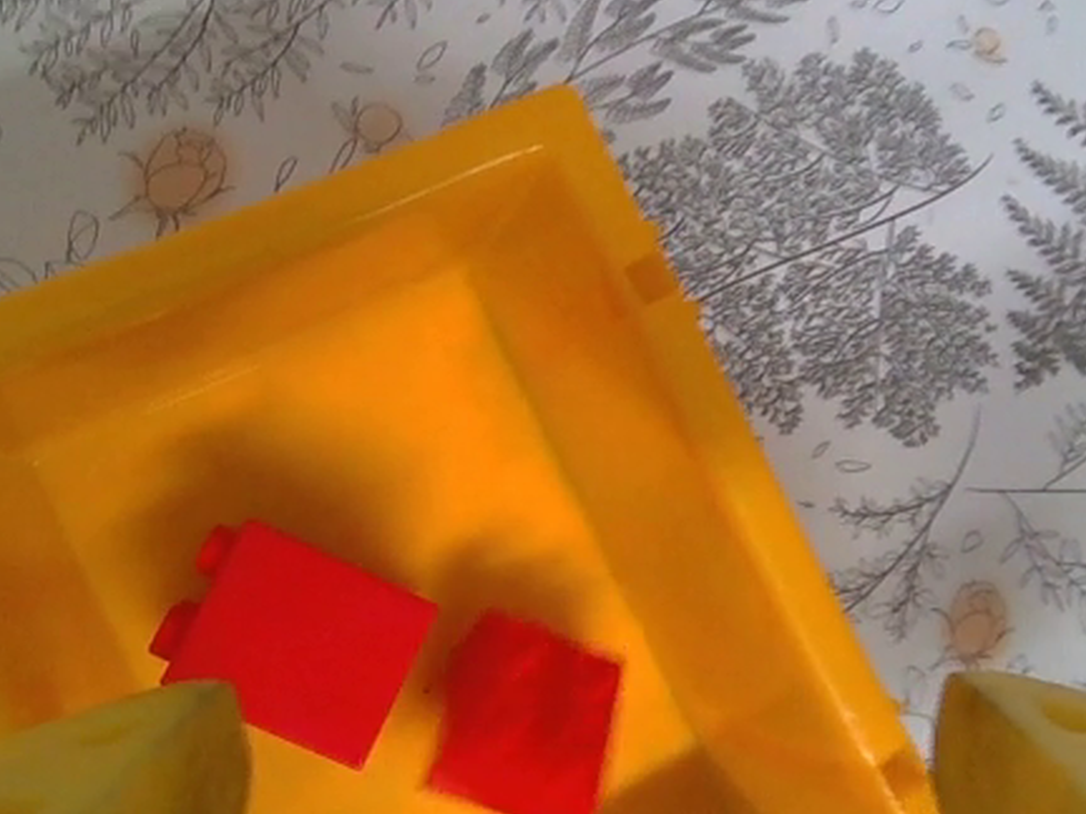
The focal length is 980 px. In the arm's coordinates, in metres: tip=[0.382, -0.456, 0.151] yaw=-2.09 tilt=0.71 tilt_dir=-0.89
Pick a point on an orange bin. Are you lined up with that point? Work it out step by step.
Orange bin: pixel (589, 300)
Where the gripper would land if lowered straight down: (419, 636)
Error right in the picture: about 0.020 m
Error up in the picture: about 0.058 m
Picture right, in the arm's axes = (cos(yaw), sin(yaw)) = (cos(-2.09), sin(-2.09)) = (-0.496, -0.868)
Picture up, in the arm's axes = (-sin(yaw), cos(yaw)) = (0.868, -0.496)
Move = error right * picture right + error up * picture up = 0.020 * (-0.496, -0.868) + 0.058 * (0.868, -0.496) = (0.040, -0.046) m
New position = tip + move = (0.382, -0.456) + (0.040, -0.046) = (0.422, -0.502) m
Distance to move = sqrt(0.040^2 + (-0.046)^2) = 0.061 m
Lined up (within 0.02 m)? 0.061 >= 0.02, so no
